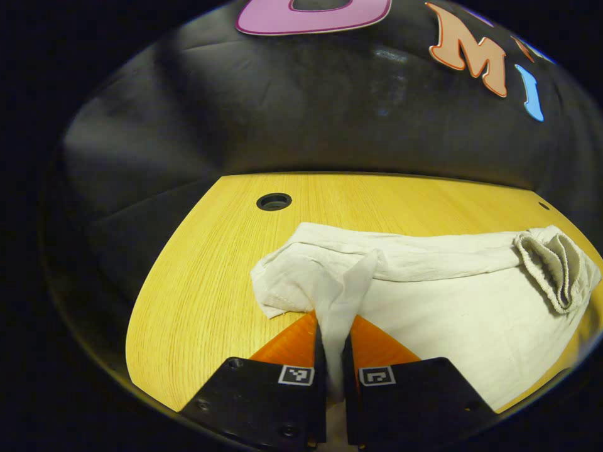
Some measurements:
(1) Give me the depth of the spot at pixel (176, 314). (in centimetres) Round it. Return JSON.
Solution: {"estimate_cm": 14}
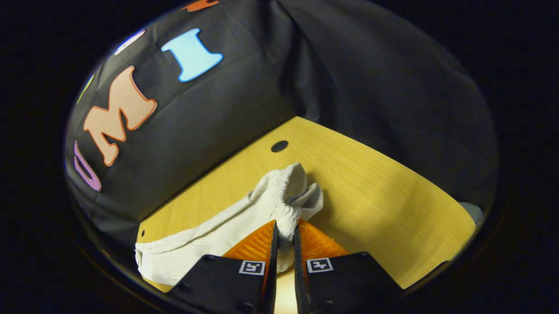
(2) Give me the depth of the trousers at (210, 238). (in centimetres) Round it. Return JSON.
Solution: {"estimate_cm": 21}
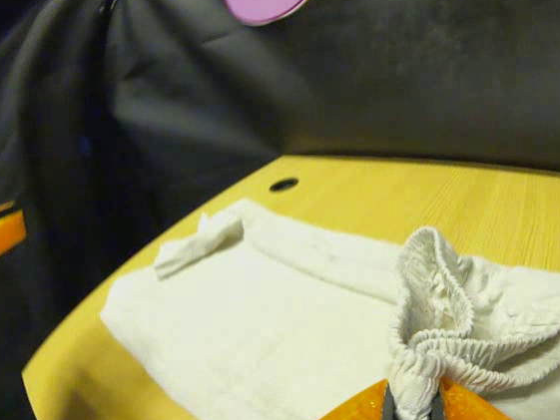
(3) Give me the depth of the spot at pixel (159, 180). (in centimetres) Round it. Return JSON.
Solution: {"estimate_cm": 103}
